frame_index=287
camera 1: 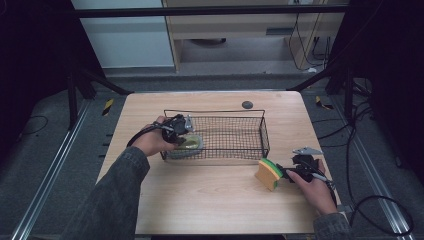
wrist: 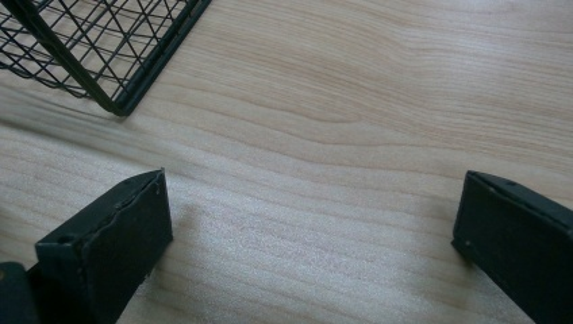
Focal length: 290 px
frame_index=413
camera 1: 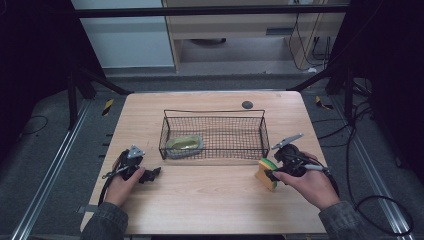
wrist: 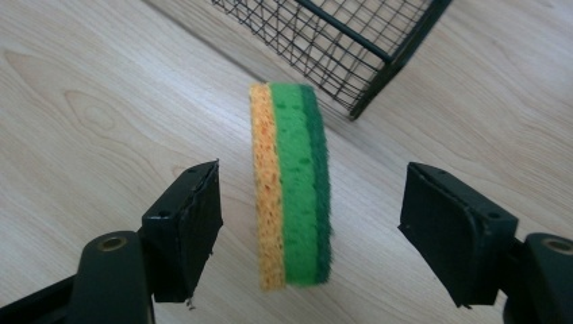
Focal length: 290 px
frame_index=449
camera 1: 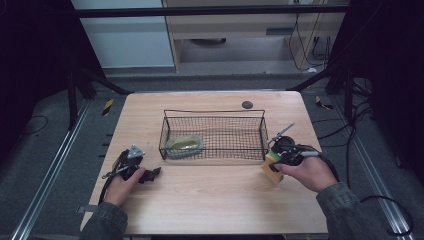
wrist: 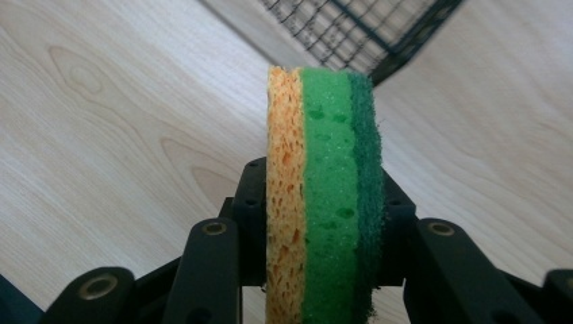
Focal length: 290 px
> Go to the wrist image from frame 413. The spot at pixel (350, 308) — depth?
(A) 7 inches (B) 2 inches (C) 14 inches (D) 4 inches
A
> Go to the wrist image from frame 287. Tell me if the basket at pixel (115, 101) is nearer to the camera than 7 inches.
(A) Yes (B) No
A
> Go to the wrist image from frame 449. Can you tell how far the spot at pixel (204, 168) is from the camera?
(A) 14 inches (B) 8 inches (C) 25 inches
B
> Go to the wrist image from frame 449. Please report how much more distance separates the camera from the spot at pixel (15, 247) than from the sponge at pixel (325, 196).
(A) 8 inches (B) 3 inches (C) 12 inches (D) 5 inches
D
